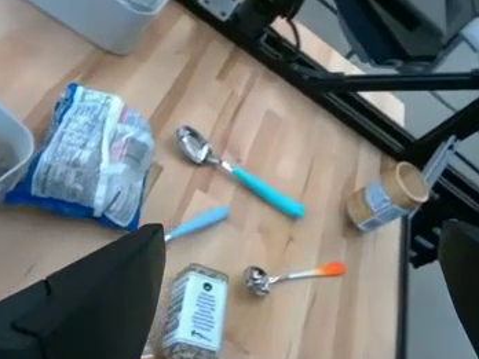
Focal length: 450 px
Prompt: I want to point straight at the spice jar seen at x=197, y=301. In my camera view, up or down? Answer in JSON.
Response: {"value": "down"}

Prompt: Do you know how far the fingertips are from the snack bag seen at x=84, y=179 (cm)? No need to be exact. Answer in JSON.
Response: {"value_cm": 33}

Prompt: Is the spice jar seen at x=197, y=301 left or right of the gripper, and by how much (cm)? No need to be exact. Answer in JSON. Use signs: + is right.
Response: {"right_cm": -7}

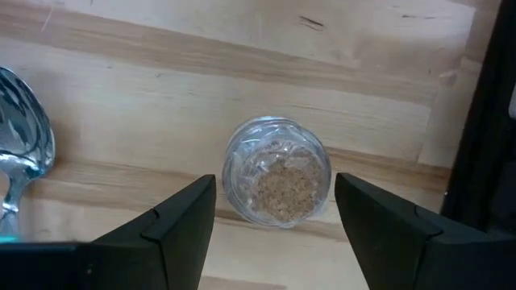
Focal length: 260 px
Prompt: Do you know how far the fingertips are from the metal spoon (cm)? No need to be exact. Answer in JSON.
Response: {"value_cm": 12}

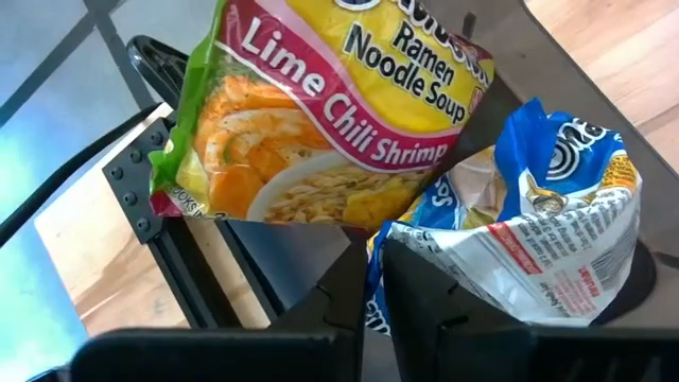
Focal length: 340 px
Prompt: Do you know how far the fingertips are from the glossy ramen noodle packet seen at x=335, y=86 (cm)? No need to be exact. Answer in JSON.
Response: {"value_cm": 5}

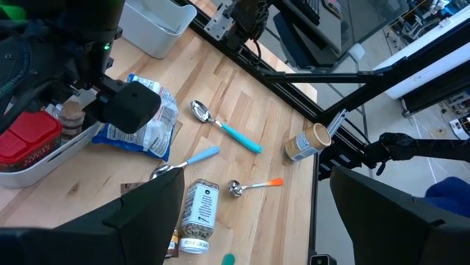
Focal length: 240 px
Prompt: Do you know how far the fingertips are from the red-lidded container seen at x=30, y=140 (cm)? No need to be exact. Answer in JSON.
Response: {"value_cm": 27}

